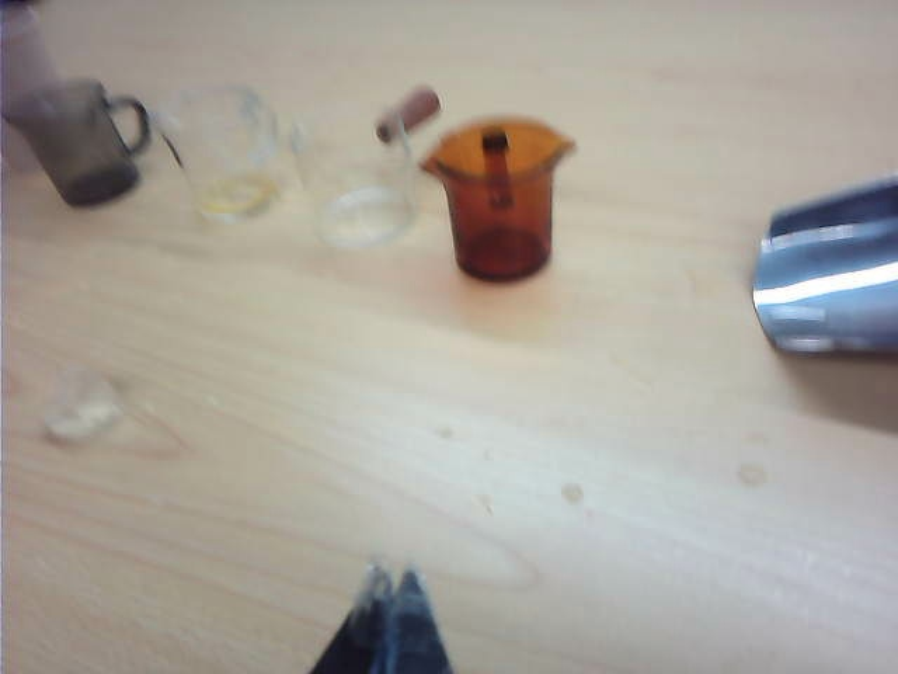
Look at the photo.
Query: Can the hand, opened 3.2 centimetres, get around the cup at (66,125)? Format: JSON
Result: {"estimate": false}
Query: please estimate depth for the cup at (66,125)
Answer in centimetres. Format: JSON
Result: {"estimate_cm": 37.6}
